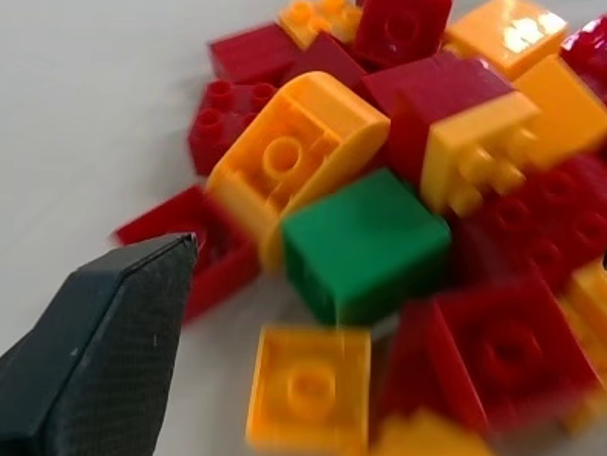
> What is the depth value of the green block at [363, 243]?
About 16.0 centimeters from the camera.
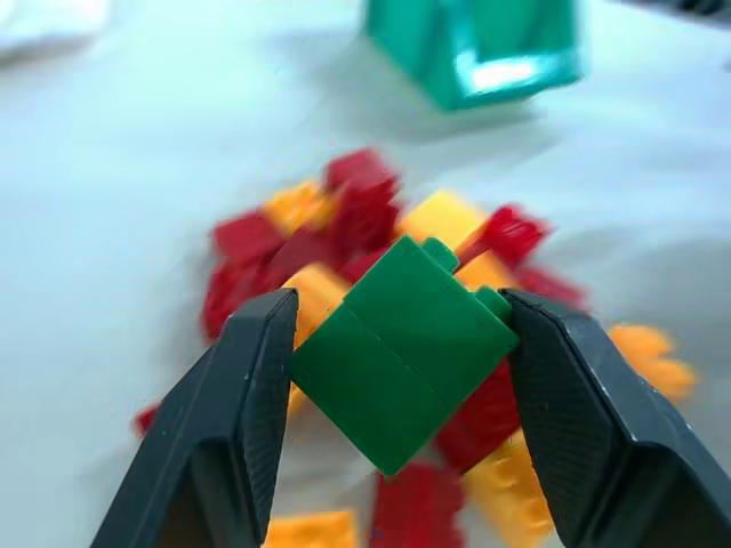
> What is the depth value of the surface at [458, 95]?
About 31.1 centimeters from the camera.
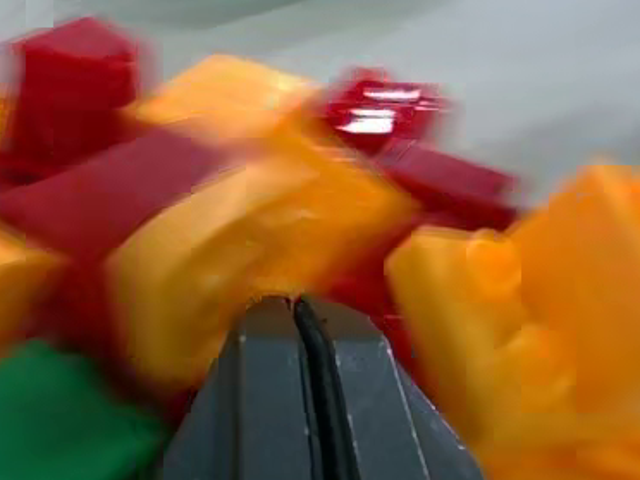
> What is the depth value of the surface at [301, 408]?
About 6.6 centimeters from the camera.
